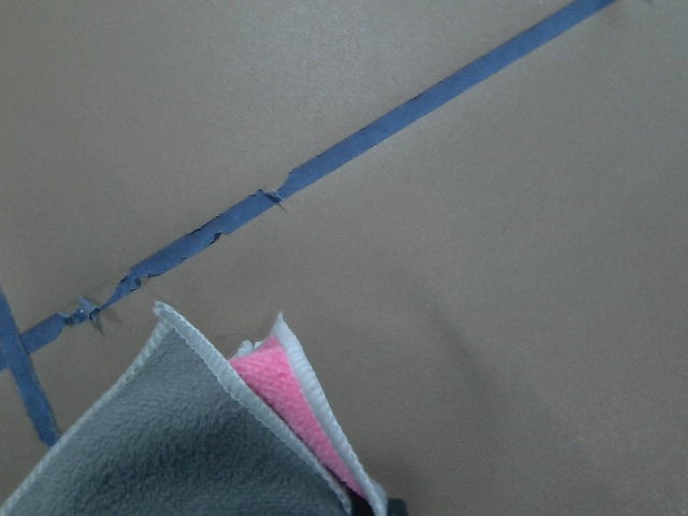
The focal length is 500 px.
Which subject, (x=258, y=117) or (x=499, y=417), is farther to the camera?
(x=258, y=117)

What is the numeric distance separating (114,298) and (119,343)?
0.064 feet

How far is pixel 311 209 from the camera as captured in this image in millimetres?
214

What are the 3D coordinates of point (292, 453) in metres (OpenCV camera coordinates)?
(-0.018, 0.067, 0.175)

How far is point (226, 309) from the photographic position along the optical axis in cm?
20.7

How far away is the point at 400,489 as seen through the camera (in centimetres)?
18.6

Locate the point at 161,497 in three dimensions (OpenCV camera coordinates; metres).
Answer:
(-0.064, 0.082, 0.174)

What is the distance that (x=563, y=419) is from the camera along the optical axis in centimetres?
18.6

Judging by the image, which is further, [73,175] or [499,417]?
[73,175]

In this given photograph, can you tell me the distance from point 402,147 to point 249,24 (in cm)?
9.7

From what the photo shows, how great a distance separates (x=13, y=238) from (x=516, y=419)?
228 millimetres

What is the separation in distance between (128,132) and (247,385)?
135 mm

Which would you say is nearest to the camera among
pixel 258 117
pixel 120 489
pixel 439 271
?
pixel 120 489

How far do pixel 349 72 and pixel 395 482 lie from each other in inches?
6.84

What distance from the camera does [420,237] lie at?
0.680 ft

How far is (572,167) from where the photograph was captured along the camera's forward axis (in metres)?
0.207

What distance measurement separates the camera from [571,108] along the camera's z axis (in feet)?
0.700

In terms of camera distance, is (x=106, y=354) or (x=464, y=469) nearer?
(x=464, y=469)

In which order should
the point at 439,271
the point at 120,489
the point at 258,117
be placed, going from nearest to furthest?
the point at 120,489
the point at 439,271
the point at 258,117

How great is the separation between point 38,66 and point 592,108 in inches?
10.23

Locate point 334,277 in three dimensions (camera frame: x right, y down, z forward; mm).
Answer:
(-4, 7, 207)

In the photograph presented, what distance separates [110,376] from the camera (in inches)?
8.07

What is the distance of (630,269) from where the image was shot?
0.644ft
